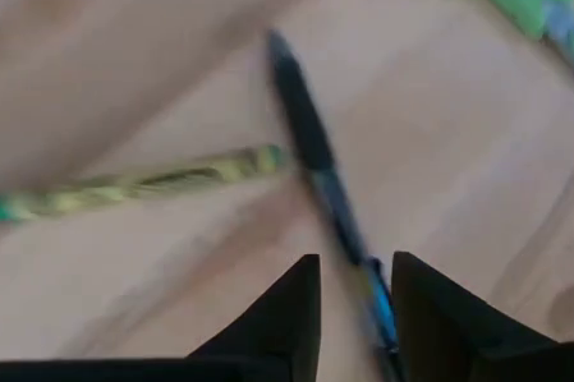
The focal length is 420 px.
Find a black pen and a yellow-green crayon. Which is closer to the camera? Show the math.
Black pen: pixel (308, 132), depth ~ 14.3 cm
Yellow-green crayon: pixel (27, 205), depth ~ 11.9 cm
Compare the depths: 11.9 < 14.3
Closer: yellow-green crayon
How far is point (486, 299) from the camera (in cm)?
14.8
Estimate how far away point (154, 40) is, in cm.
13.9
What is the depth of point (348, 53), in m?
0.154
